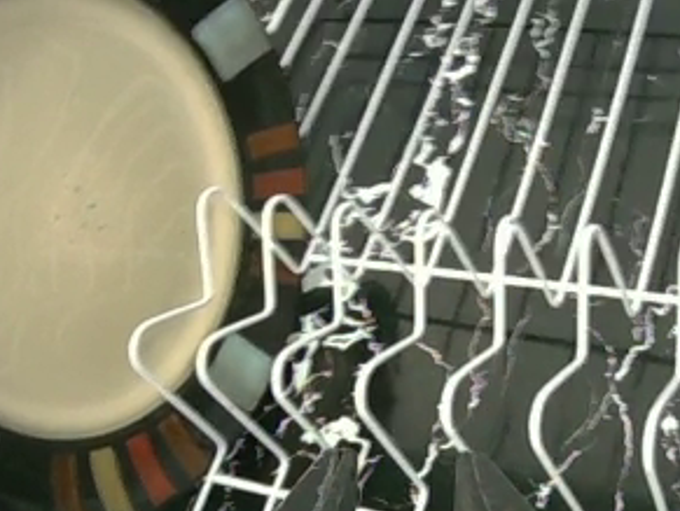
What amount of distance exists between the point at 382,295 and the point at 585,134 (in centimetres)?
12.6

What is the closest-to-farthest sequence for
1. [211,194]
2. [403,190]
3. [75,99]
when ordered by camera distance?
[75,99] < [211,194] < [403,190]

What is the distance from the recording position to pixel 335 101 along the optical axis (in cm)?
50.3

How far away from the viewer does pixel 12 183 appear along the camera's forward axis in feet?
1.017

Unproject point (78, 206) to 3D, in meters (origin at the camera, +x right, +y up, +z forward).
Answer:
(-0.091, 0.016, 0.333)

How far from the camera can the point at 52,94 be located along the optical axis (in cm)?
32.3

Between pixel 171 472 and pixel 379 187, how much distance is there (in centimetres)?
17.8

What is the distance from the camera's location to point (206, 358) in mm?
380

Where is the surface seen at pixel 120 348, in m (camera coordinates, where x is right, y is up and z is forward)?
(-0.081, -0.035, 0.346)

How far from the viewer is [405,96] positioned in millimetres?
488

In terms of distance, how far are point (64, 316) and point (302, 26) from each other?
0.907 feet

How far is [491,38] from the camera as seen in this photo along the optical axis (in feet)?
1.623

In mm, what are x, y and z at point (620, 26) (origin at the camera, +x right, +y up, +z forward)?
(144, 116, 471)

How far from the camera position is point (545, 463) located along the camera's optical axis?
1.124 ft

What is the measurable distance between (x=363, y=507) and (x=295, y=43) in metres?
0.284

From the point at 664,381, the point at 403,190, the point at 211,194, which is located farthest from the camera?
the point at 403,190

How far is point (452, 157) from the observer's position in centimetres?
45.5

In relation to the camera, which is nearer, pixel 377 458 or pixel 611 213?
pixel 377 458

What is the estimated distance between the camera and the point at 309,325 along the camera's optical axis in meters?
0.421

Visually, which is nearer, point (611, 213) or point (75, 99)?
point (75, 99)

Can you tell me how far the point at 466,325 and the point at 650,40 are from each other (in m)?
0.182

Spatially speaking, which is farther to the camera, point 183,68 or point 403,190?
point 403,190

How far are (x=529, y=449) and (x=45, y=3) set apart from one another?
0.236 m
